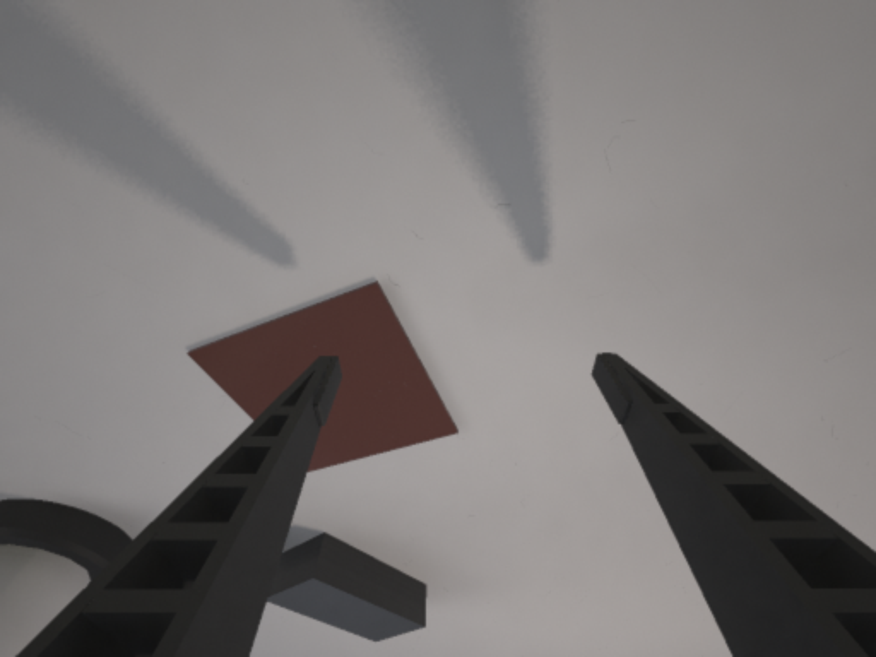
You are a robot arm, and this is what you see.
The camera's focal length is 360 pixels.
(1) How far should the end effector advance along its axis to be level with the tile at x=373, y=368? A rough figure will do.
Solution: About 3 cm, forward only.
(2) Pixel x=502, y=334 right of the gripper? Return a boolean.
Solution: true
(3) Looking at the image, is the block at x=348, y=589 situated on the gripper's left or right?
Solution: Looks like left.
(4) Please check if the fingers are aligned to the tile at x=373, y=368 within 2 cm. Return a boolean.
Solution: false
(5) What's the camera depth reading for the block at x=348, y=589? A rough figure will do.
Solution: 23 cm.
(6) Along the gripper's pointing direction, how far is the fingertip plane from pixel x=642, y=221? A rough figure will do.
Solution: Estimated 3 cm.
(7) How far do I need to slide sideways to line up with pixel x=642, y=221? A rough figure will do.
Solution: It comes to 6 cm to the right.
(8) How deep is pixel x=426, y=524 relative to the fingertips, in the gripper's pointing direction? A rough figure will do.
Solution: 4 cm or so.
